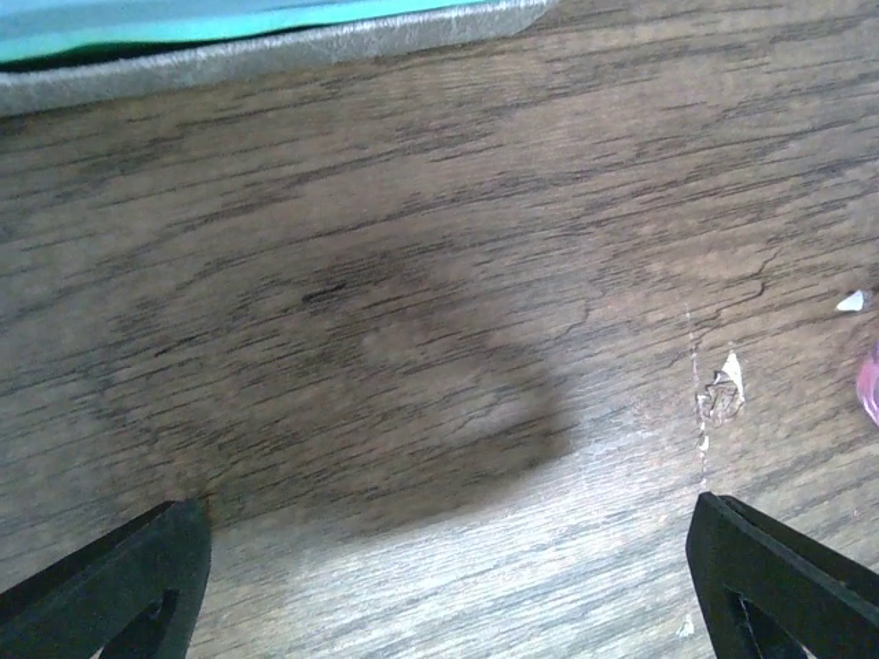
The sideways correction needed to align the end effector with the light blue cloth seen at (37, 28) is 6 centimetres to the left.
